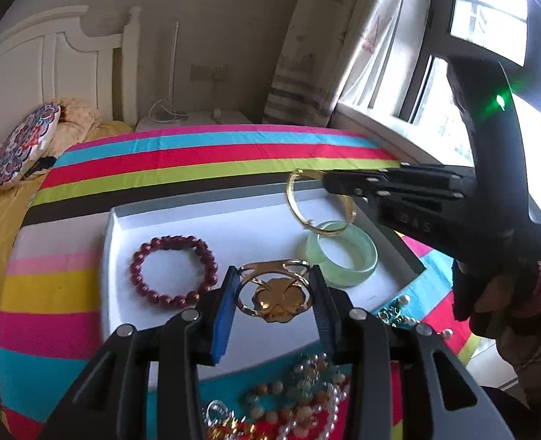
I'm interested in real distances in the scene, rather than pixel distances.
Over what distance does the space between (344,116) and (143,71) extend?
89.8 cm

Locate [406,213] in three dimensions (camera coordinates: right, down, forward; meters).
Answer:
(0.072, -0.003, 0.104)

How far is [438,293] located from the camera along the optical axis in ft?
0.71

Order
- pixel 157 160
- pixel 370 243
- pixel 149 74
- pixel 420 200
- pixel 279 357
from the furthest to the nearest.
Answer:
pixel 149 74 → pixel 157 160 → pixel 370 243 → pixel 279 357 → pixel 420 200

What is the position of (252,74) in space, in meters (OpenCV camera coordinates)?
(-0.097, -0.744, 0.979)

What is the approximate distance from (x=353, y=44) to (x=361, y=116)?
256mm

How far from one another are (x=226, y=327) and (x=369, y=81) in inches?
36.92

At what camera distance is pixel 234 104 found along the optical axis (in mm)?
1072

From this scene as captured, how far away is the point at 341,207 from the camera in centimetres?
30.4

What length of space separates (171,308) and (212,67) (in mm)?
1093

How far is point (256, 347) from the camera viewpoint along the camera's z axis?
6.06 inches

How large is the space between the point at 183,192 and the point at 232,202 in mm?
76

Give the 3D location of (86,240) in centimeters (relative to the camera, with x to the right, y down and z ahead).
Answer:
(-20.6, 2.3, 19.0)

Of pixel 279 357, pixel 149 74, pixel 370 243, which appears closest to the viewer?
pixel 279 357

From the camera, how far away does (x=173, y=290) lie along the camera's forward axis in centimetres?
17.4

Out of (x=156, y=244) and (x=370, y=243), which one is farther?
(x=370, y=243)

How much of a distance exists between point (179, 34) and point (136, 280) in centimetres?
106.5

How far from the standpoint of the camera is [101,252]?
0.18 meters

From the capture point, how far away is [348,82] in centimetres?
65.2

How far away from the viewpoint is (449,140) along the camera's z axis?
0.74 metres

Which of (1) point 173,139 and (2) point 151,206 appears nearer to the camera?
(2) point 151,206

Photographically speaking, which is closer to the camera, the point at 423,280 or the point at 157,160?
the point at 423,280

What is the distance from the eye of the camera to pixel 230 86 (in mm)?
986
